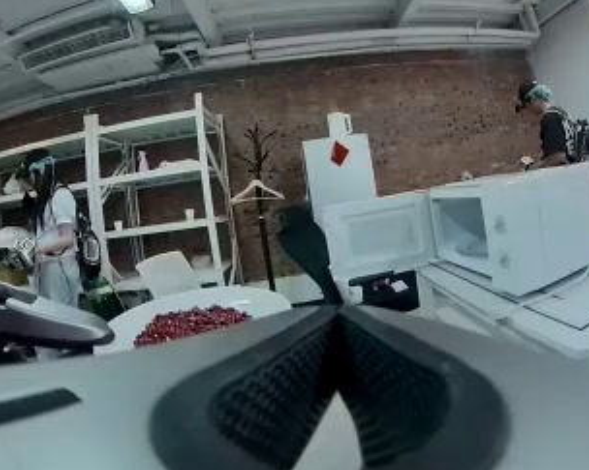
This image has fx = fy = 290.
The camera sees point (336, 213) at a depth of 0.807 metres.
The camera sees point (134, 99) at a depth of 2.388 metres.
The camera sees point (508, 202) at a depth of 0.421 metres.
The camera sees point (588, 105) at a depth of 1.671 metres.
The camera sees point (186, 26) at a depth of 1.930 metres.
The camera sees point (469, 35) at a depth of 1.851 metres.
